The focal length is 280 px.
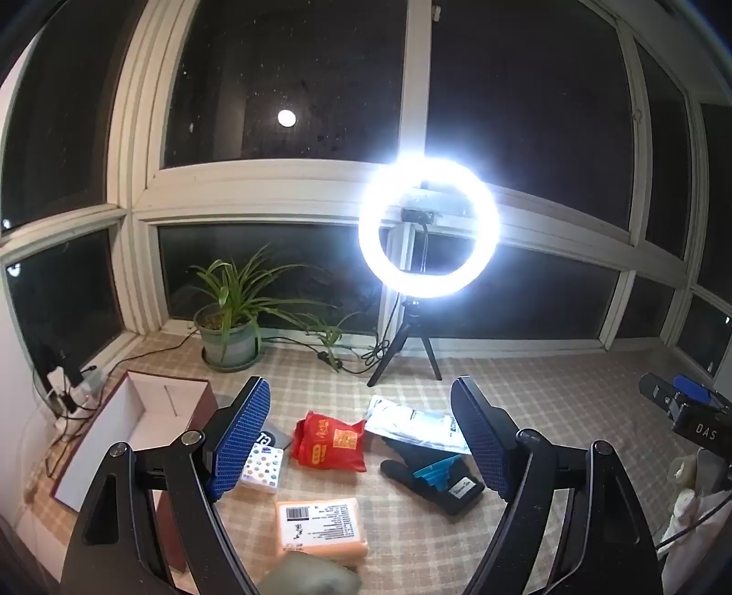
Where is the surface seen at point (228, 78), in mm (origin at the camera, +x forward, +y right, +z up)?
(452, -314, 532)

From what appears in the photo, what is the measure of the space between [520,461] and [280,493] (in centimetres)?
39.4

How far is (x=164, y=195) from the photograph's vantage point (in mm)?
529

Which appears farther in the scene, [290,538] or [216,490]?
[290,538]

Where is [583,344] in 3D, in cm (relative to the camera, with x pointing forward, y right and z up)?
(79.7, 83.2, -15.4)

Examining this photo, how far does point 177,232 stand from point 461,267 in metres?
0.705

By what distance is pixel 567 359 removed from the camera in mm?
732

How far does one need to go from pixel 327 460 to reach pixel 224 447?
1.187 ft

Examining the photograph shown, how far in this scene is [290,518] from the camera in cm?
26.3

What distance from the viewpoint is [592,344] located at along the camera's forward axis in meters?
0.797

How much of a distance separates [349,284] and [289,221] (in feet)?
0.698

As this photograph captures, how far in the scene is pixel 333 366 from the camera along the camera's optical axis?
62.7cm

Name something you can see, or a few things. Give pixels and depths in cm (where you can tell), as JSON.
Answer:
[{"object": "barcode label", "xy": [320, 525], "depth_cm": 26.0}, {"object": "tripod", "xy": [427, 228]}, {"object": "white plastic pouch", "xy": [415, 424], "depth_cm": 45.4}, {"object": "red bag", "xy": [330, 442], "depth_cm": 39.3}, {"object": "potted plant", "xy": [228, 329], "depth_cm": 47.6}]

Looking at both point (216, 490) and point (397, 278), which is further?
point (397, 278)

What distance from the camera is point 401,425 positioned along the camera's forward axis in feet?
1.469

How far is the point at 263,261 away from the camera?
658mm

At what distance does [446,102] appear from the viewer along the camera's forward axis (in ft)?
1.698

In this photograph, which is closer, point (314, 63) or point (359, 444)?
point (359, 444)
